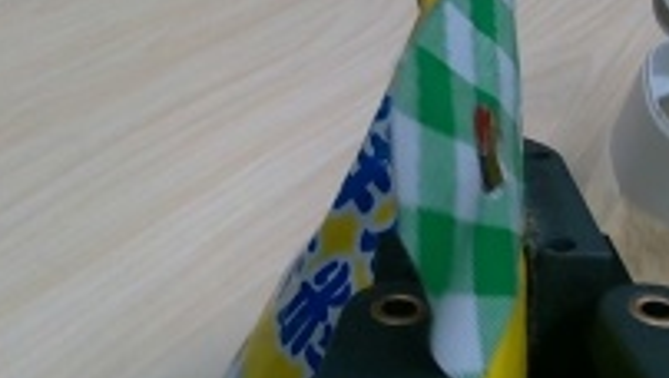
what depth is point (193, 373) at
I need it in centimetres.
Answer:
26.9 cm
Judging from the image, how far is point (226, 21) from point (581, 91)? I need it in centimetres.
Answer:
21.6 cm
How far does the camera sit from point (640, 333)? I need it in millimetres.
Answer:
66 mm
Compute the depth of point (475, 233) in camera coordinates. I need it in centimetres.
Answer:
6.8 cm
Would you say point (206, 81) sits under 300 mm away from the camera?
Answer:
nope
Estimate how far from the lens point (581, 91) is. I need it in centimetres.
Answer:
41.4 cm
